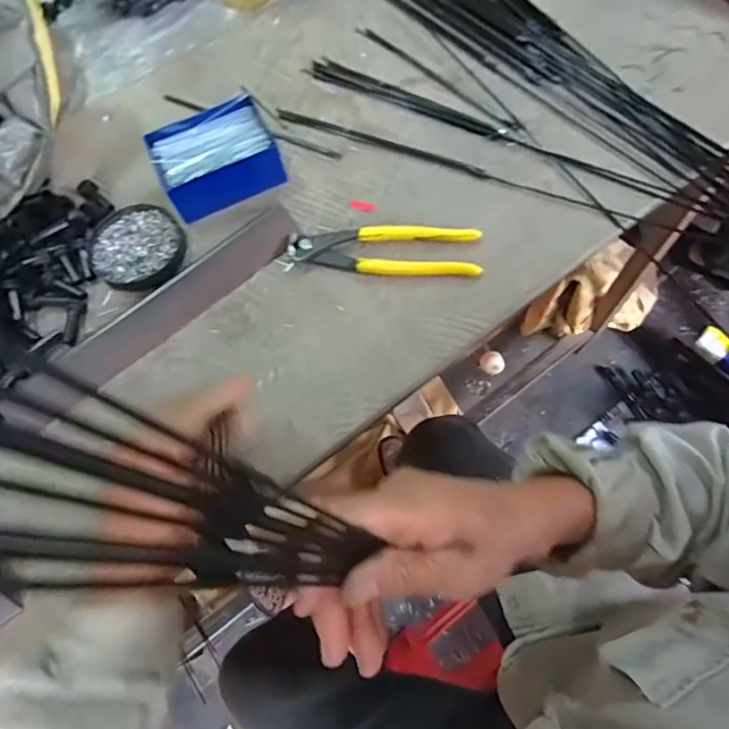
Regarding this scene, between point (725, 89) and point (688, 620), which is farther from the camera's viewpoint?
point (725, 89)

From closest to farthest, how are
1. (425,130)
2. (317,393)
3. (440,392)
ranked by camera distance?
(317,393) < (425,130) < (440,392)

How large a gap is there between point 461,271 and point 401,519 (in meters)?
0.276

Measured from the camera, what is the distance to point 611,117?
496 millimetres

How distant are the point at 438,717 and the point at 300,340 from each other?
1.441 ft

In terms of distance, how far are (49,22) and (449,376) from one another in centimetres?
97.2

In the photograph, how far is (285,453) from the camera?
38.7 centimetres

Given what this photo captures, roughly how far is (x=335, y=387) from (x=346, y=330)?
0.051 meters

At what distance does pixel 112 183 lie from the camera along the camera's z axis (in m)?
0.516

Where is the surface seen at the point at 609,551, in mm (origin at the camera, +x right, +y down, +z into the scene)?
(141, 107, 287)

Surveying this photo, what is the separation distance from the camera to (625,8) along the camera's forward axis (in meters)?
0.565

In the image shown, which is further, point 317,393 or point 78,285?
point 78,285

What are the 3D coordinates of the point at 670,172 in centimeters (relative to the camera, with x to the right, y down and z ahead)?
(28.5, -17.9, 46.5)

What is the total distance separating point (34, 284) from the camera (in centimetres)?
45.5

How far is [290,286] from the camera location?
17.68 inches

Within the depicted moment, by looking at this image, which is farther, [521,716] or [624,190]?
[624,190]

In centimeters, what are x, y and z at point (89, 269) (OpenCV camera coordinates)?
(-25.2, -8.7, 46.7)

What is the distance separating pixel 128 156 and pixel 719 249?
1141 millimetres

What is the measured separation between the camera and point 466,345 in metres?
0.417

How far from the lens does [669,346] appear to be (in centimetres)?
121.6

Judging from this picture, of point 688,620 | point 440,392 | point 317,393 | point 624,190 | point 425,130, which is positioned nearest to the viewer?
point 688,620

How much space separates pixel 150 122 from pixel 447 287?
379mm

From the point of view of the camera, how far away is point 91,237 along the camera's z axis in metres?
0.480
